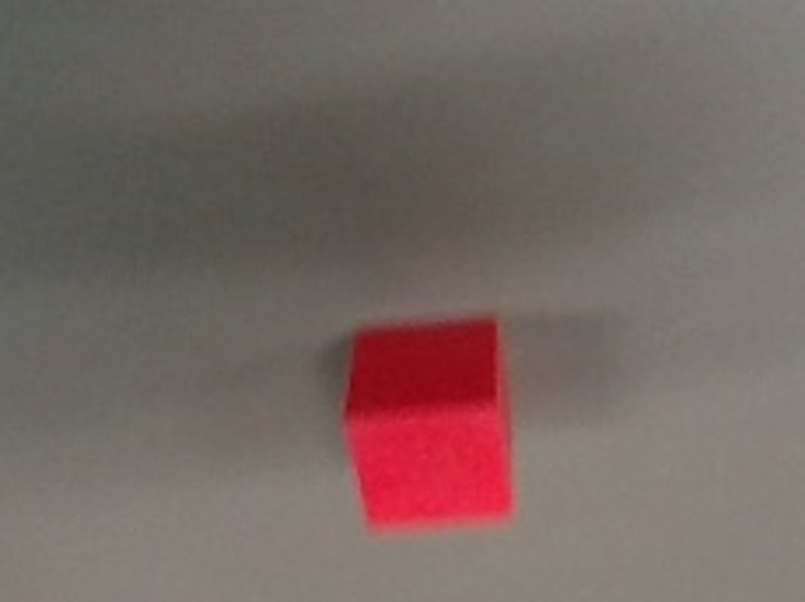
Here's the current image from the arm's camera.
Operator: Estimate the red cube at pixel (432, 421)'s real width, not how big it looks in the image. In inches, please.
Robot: Roughly 1.4 inches.
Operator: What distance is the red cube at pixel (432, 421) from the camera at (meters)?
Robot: It's about 0.303 meters away.
